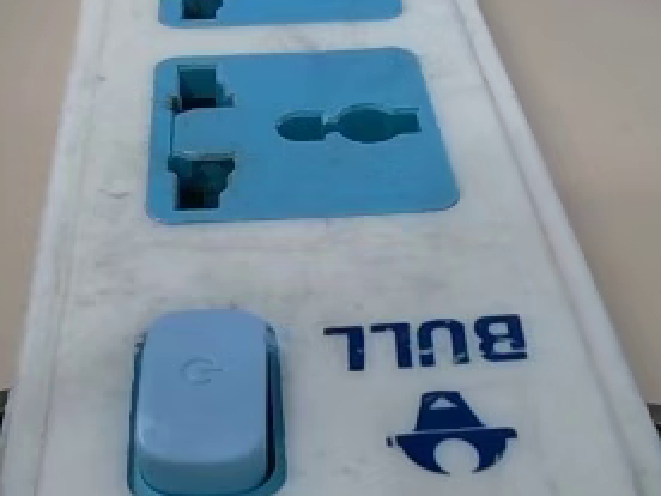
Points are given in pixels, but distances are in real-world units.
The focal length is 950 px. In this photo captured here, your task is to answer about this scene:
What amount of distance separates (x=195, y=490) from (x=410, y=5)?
0.255ft

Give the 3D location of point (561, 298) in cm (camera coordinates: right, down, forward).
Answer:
(2.0, 0.5, 8.6)

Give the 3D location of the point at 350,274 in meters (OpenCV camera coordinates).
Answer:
(0.002, 0.002, 0.086)

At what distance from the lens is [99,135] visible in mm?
103

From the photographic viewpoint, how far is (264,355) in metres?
0.075

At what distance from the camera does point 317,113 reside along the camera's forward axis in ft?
0.349

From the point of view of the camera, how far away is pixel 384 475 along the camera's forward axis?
0.071 metres

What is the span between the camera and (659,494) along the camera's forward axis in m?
0.072

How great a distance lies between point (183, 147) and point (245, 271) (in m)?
0.021

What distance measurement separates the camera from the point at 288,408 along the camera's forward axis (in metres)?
0.076

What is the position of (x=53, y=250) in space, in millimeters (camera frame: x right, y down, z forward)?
(-26, 0, 87)

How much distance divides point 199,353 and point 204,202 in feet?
0.091

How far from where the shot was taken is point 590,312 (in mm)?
85

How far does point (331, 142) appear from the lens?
0.102 m

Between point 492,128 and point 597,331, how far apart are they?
3.1cm

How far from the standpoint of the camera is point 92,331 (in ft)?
0.261

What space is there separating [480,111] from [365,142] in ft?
0.043
